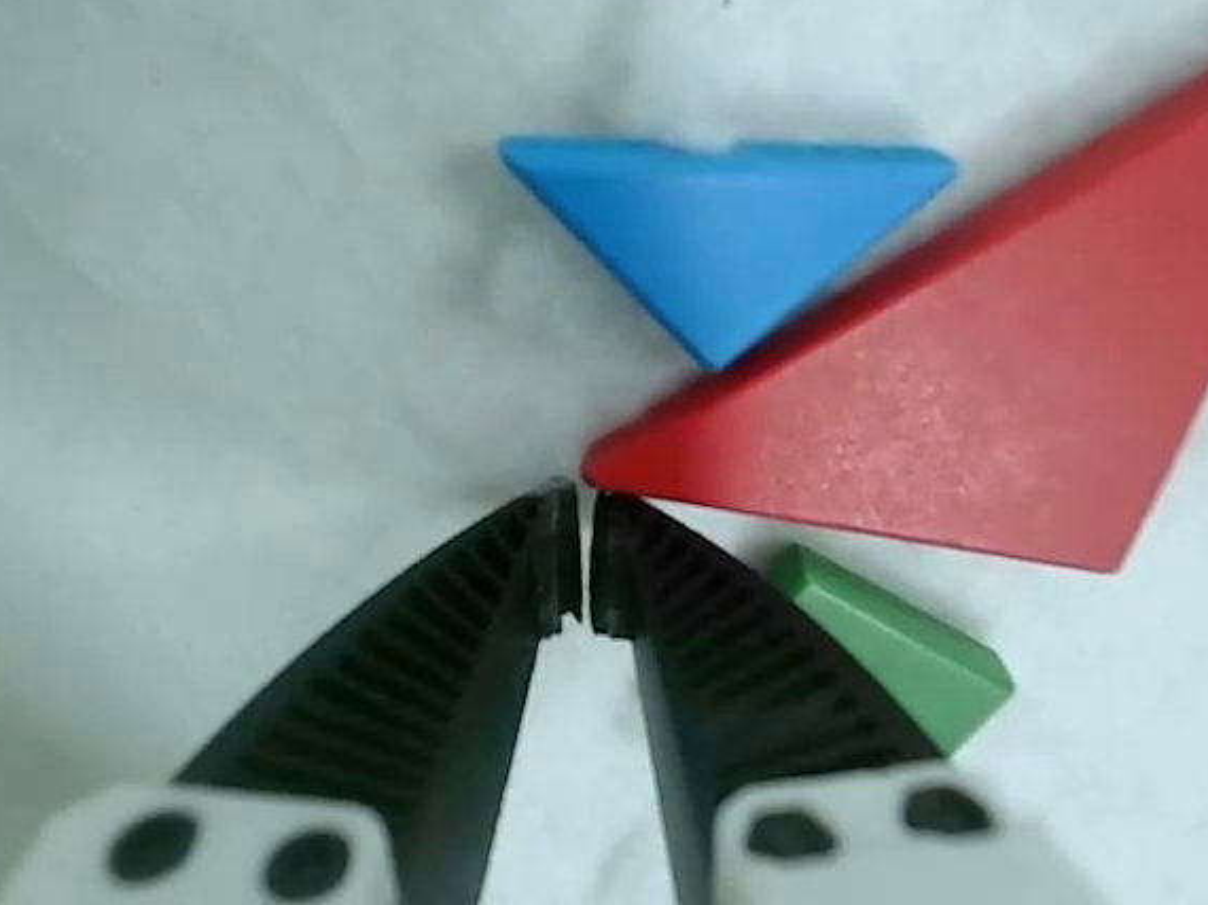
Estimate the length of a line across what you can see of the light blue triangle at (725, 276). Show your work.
Real span ≈ 2.4 cm
Edges: (723, 366), (729, 147)
Span in pixels = √((729 - 723)² + (366 - 147)²) = 219 px
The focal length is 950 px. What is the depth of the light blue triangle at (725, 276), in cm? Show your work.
Distance from the camera = focal length · real span / span in pixels = 950 · 2.4 / 219 = 10.4 cm
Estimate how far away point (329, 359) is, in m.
0.116
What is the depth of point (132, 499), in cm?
12.2
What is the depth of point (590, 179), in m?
0.096
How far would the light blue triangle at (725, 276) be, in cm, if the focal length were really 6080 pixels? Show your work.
Distance from the camera = focal length · real span / span in pixels = 6080 · 2.4 / 219 = 66.6 cm
